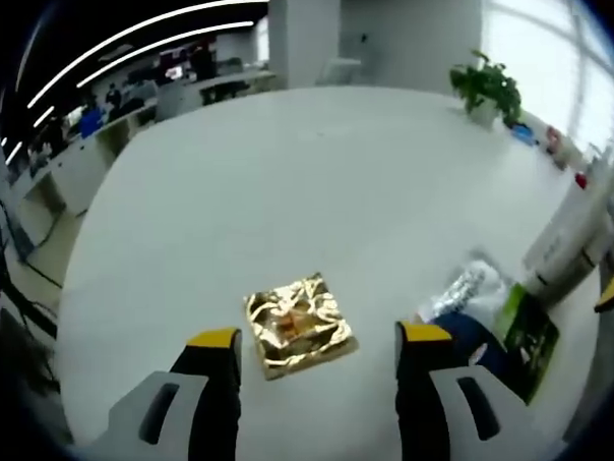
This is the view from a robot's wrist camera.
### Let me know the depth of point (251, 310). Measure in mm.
148 millimetres.

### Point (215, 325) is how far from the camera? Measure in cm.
13.9 centimetres.

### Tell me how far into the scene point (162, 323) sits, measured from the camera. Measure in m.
0.136 metres.

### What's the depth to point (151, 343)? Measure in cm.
12.2 centimetres.

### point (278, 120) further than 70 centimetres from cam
No.

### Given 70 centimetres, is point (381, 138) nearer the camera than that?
Yes.

